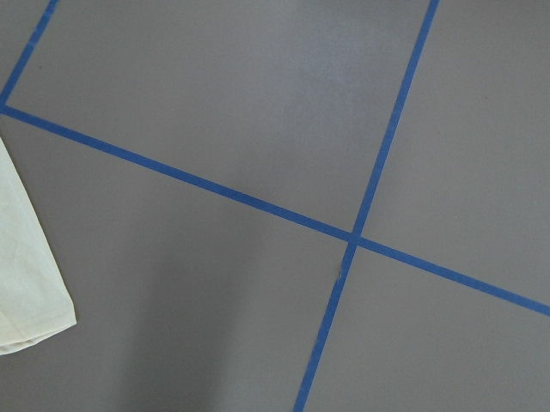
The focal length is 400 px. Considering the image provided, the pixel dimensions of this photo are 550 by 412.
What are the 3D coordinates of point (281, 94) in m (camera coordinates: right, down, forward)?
(0.006, -0.121, 0.438)

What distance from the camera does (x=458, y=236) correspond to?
16.72 inches

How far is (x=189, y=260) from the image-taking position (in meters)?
0.405

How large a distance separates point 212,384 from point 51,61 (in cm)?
37.9

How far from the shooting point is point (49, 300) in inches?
15.34

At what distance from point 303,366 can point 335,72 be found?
317 millimetres

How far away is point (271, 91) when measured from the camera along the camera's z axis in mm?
438

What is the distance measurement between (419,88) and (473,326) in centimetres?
26.3

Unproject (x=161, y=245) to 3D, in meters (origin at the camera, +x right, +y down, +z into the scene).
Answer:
(-0.117, 0.042, 0.405)

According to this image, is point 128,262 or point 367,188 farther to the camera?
point 367,188

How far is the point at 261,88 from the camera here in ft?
1.436

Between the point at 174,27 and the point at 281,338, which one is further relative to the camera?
the point at 174,27

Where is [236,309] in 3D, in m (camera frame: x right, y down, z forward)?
(-0.040, 0.106, 0.400)

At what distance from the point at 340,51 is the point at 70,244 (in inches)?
14.01

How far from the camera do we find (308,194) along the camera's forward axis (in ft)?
1.386

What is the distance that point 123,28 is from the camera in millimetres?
439

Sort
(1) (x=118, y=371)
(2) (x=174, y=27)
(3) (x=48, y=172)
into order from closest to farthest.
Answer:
(1) (x=118, y=371) → (3) (x=48, y=172) → (2) (x=174, y=27)

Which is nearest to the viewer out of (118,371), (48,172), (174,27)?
(118,371)

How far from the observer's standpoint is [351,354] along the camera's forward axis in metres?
0.400

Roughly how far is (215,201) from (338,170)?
5.33 inches

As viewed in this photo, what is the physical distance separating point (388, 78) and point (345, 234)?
0.607 ft

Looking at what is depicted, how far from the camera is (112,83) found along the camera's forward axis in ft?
1.406

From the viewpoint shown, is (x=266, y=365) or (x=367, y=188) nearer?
(x=266, y=365)
